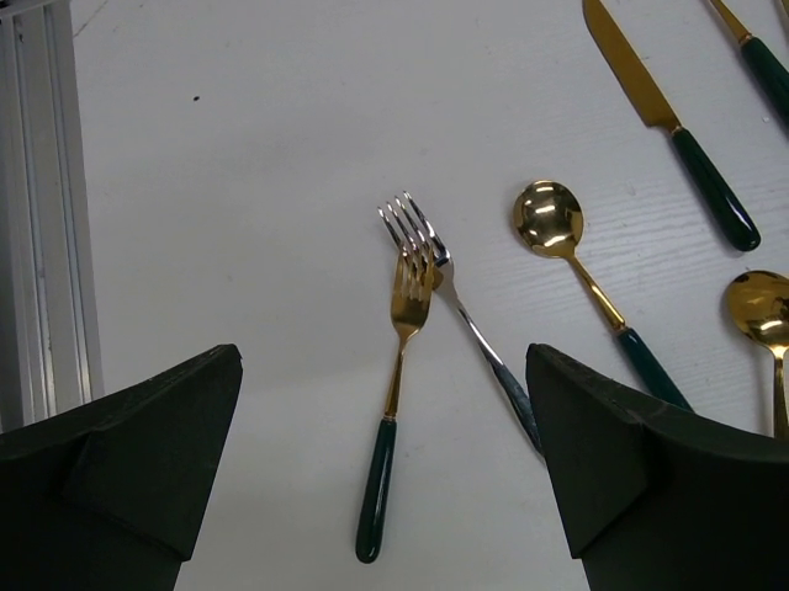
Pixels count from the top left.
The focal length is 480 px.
Question: If a tool must reach the gold fork at (x=412, y=289) from the side not facing the green handle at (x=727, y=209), is that right or left, from the camera's view? Format: JSON
Answer: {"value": "left"}

Question: Going left to right through the image, is the silver fork at (x=445, y=264) the first of the silver fork at (x=445, y=264) and the green handle you would count? Format: JSON
Answer: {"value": "yes"}

